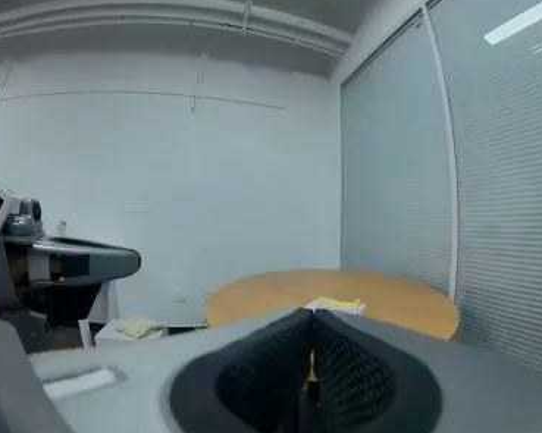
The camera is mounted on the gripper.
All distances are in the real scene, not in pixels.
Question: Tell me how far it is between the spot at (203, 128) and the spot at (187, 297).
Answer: About 1527 mm.

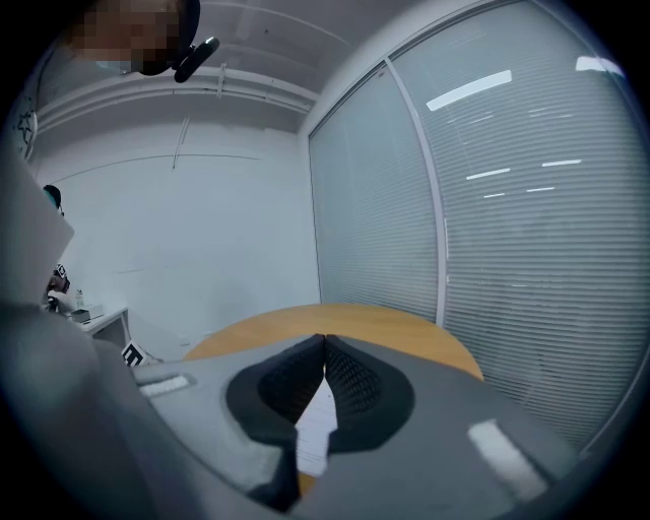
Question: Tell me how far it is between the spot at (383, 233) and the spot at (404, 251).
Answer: About 174 mm.

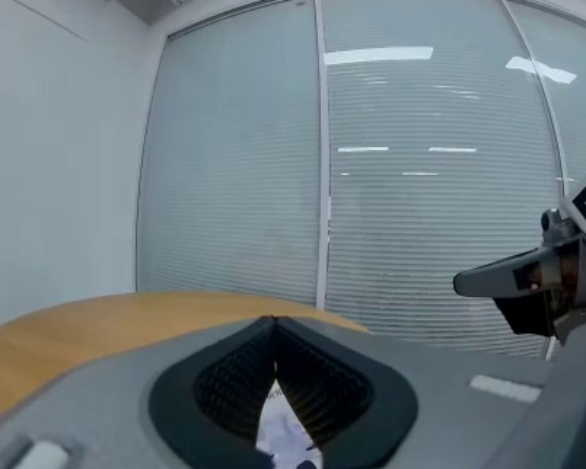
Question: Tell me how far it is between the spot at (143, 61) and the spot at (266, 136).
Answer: About 1313 mm.

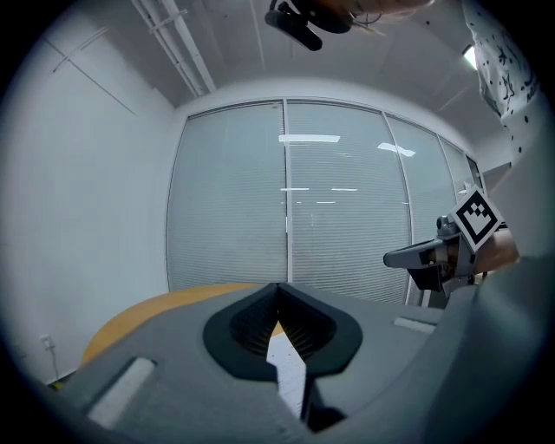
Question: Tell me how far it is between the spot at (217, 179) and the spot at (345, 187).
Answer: About 1044 mm.

